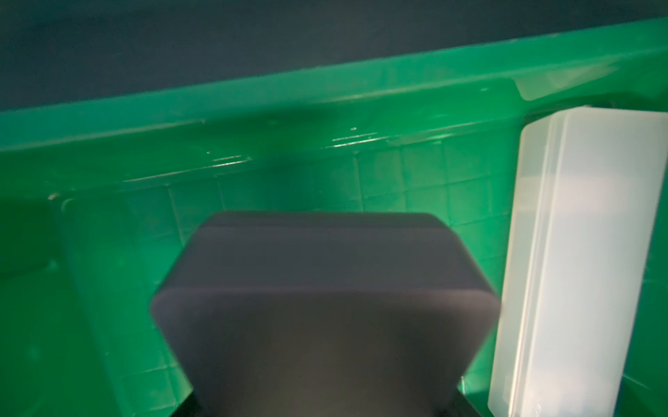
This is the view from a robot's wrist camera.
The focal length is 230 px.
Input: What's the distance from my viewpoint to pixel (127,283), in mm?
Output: approx. 136 millimetres
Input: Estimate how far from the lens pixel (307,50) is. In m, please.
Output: approx. 0.129 metres
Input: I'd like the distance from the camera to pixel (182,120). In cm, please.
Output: approx. 7.7 centimetres
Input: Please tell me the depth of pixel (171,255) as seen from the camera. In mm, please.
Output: approx. 135 millimetres
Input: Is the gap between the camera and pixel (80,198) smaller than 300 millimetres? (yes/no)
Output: yes
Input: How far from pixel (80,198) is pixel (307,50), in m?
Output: approx. 0.146 metres
